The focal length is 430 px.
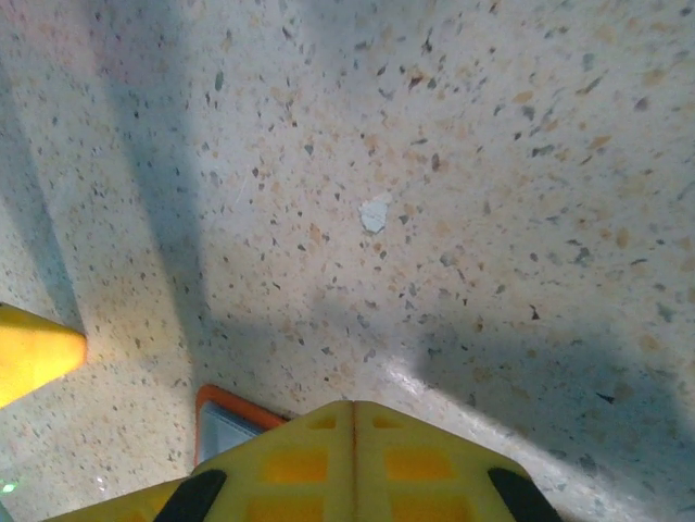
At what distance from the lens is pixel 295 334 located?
0.125 meters

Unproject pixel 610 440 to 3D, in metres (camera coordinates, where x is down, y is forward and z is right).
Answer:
(0.036, 0.087, 0.054)

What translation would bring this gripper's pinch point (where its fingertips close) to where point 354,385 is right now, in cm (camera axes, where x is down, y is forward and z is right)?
(-0.1, 2.4, 0.0)

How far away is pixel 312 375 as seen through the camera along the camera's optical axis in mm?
125

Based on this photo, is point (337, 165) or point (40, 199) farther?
point (40, 199)

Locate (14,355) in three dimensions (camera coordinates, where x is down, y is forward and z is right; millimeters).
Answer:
(35, 166, -132)

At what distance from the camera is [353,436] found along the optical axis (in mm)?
73

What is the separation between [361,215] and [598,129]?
5.4cm

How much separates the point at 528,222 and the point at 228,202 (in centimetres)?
8.6

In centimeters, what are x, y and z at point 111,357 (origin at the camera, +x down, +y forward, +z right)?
(3.9, 17.9, -10.1)

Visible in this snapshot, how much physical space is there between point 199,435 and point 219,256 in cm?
6.5

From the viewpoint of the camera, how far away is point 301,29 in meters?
0.108

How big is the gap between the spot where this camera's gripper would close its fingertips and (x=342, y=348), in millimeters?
27

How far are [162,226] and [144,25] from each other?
6.6 cm

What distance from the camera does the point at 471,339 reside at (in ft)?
0.324

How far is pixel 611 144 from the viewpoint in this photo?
3.11 inches

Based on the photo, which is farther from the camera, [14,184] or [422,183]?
[14,184]

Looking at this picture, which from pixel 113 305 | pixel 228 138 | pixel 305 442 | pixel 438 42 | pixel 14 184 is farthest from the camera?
pixel 14 184

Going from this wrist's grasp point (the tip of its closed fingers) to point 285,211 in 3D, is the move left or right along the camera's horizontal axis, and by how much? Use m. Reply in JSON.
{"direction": "left", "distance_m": 0.019}

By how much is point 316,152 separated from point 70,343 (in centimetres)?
14.7

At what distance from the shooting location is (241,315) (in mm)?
136

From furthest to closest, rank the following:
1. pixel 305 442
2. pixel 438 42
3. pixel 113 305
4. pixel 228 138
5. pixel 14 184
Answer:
pixel 14 184, pixel 113 305, pixel 228 138, pixel 438 42, pixel 305 442

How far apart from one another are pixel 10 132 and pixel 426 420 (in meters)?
0.219

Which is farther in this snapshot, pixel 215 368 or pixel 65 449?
pixel 65 449

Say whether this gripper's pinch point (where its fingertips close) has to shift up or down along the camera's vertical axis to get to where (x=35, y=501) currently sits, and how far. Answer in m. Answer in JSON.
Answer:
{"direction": "down", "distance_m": 0.103}

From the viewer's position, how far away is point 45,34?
6.54 inches

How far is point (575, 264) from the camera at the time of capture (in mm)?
85
